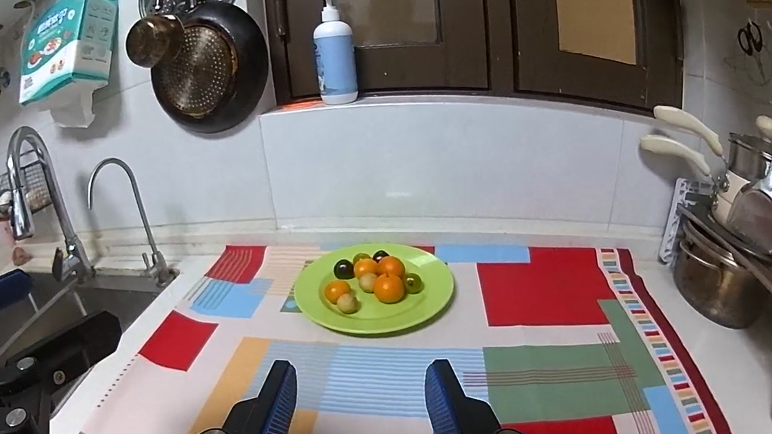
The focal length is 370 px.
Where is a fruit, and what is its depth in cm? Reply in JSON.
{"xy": [389, 287], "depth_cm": 46.9}
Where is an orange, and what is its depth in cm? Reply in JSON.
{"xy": [337, 287], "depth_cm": 48.2}
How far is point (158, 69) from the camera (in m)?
0.465
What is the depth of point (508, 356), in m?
0.381
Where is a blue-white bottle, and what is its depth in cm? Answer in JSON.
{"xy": [333, 36], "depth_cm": 45.5}
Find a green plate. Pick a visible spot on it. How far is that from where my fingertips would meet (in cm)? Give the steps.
Where the fingertips would meet: pixel (363, 371), depth ≈ 12.9 cm
Green plate: pixel (373, 317), depth ≈ 45.7 cm
Ahead = object depth - fingertip depth = 45.7 - 12.9 = 32.8 cm
Right of the fingertips ≈ 1.5 cm
Down from the fingertips ≈ 2.1 cm
Total distance = √(ahead² + right² + down²) = √(32.8² + 1.5² + 2.1²) = 32.9 cm
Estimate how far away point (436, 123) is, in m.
0.501
